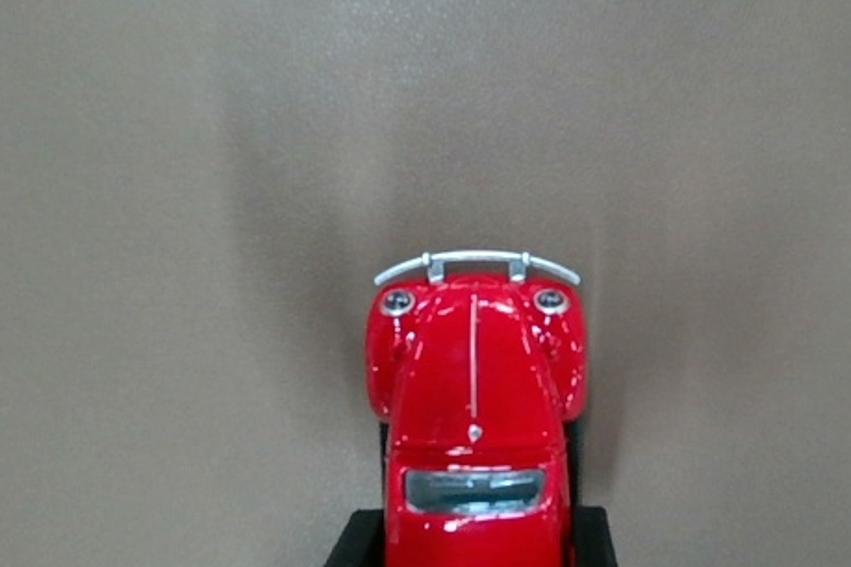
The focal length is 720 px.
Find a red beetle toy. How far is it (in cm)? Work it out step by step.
Position in the image: (475, 352)
Opposite edges: (384, 481), (573, 481)
Size in the image = 573 - 384 = 189 px
True size ≈ 3.7 cm
Depth = focal length × true size / size in the image = 720 × 3.7 / 189 = 14.1 cm
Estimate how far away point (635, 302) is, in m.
0.17
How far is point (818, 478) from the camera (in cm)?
17.3
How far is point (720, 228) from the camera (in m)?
0.16
